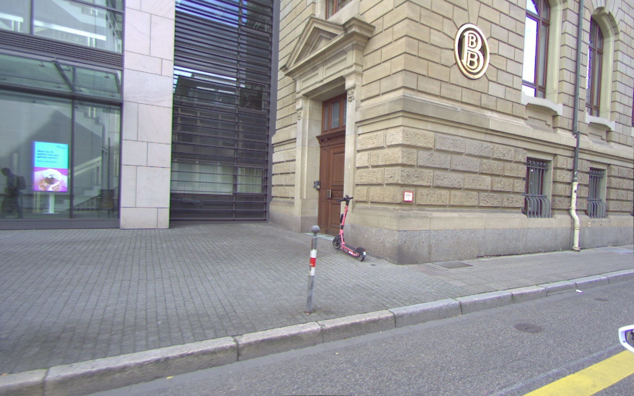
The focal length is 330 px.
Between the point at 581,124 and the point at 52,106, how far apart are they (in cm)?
2877

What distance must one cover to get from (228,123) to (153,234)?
4635 millimetres

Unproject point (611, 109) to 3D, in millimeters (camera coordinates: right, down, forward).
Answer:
(10296, -3101, 11467)

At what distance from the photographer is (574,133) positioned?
990 cm

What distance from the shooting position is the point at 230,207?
11157 mm

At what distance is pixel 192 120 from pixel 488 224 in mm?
9271

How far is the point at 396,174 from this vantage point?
21.9ft

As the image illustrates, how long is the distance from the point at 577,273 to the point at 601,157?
6.74 metres

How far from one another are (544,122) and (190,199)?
11176mm

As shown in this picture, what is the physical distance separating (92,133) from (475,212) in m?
25.1

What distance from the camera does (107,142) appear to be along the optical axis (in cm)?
2565

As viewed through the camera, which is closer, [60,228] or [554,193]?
[60,228]

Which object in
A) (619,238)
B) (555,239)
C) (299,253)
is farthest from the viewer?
(619,238)

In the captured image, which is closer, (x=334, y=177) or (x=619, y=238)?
(x=334, y=177)

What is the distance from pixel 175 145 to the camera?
10419 mm

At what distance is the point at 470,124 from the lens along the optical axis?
7.67 meters

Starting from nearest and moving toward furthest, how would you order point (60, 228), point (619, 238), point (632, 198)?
point (60, 228) → point (619, 238) → point (632, 198)

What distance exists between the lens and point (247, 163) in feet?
38.0

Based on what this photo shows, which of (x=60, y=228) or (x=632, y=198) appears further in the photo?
(x=632, y=198)

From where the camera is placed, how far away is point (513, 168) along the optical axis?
860cm

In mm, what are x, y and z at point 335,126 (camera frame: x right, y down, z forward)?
(460, -2077, 9485)

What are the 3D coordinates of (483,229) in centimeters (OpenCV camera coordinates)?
(403, 70, 797)

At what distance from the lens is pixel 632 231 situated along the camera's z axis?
12.3m
